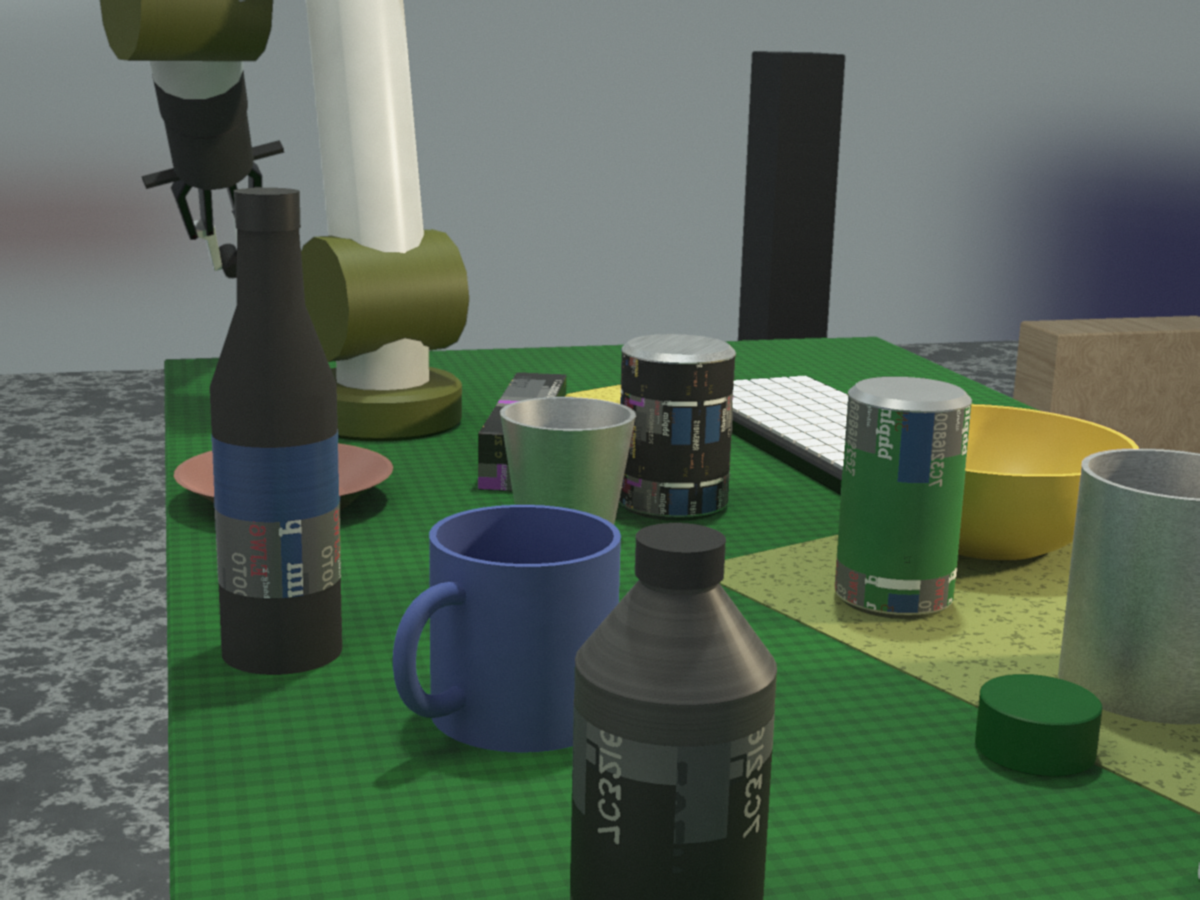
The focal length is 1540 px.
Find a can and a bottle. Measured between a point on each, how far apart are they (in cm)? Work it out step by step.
Can: at (901, 496), depth ≈ 81.5 cm
Bottle: at (672, 734), depth ≈ 49.2 cm
Gap in the image plane ≈ 15.2 cm
Depth gap = 81.5 - 49.2 = 32.3 cm
Distance = √(gap in the image plane² + depth gap²) = √(15.2² + 32.3²) = 35.7 cm
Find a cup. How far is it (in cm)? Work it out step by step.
Pixel: (568, 454)
Opposite edges: (505, 442), (625, 465)
Apparent size = √((625 - 505)² + (465 - 442)²) = 122 px
Real size ≈ 7.4 cm
Distance = focal length × real size / apparent size = 1540 × 7.4 / 122 = 93.4 cm
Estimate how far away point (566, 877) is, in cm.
57.8
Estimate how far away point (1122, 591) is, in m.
0.713
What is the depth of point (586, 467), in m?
0.918
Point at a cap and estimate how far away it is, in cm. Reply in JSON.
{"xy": [228, 260], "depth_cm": 142.2}
